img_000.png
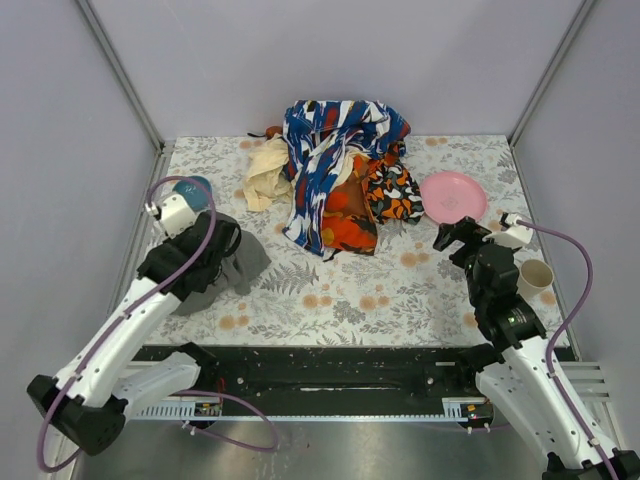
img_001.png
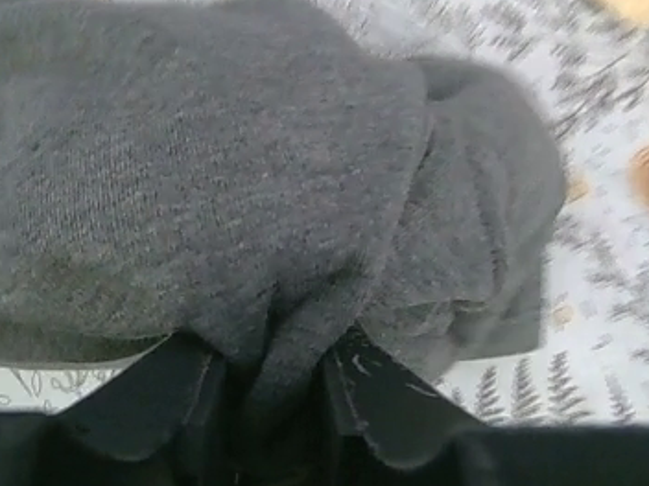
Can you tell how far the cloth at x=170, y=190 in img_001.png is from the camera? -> Approximately 10.5 centimeters.
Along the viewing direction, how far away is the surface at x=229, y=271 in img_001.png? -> Looks like 10.7 centimeters.
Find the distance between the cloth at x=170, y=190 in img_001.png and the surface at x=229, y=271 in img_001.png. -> Around 1.5 centimeters.
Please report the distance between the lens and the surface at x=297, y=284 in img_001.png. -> It's about 11.1 centimeters away.
